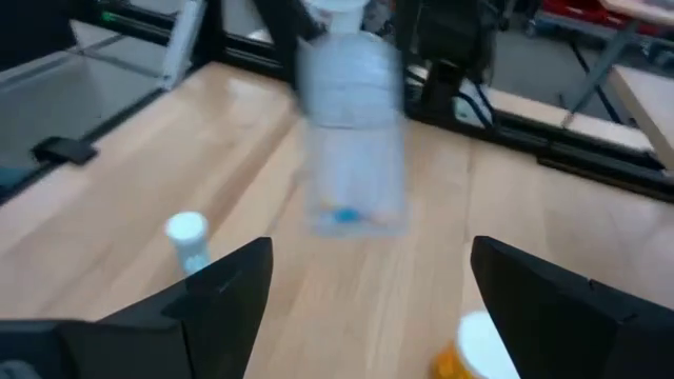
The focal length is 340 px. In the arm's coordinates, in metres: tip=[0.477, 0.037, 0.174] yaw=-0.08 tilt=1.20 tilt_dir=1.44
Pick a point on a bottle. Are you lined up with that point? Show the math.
Bottle: at (353, 147)
Spot straight below the gripper: (370, 249)
Gap right in the picture: about -0.009 m
Gap up in the picture: about 0.016 m
Picture right, in the arm's axes = (cos(yaw), sin(yaw)) = (cos(-0.08), sin(-0.08)) = (0.997, -0.080)
Picture up, in the arm's axes = (-sin(yaw), cos(yaw)) = (0.080, 0.997)
Move = gap right * picture right + gap up * picture up = -0.009 * (0.997, -0.080) + 0.016 * (0.080, 0.997) = (-0.008, 0.017) m
New position = tip + move = (0.477, 0.037) + (-0.008, 0.017) = (0.469, 0.054) m
Distance to move = sqrt((-0.008)^2 + 0.017^2) = 0.019 m
Lined up (within 0.02 m)? 0.019 < 0.02, so yes
